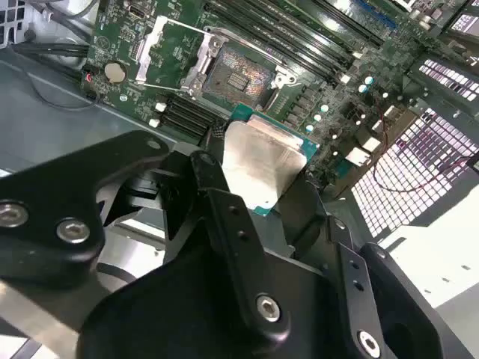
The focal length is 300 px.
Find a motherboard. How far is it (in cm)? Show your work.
Location: (318, 66)
Edges: (86, 93), (402, 93)
Span in pixels = 402 - 86 = 316 px
Real span ≈ 32.8 cm
Distance = focal length · real span / span in pixels = 300 · 32.8 / 316 = 31.1 cm
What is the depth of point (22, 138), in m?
0.230
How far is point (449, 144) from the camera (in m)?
0.240
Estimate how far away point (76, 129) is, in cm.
27.2
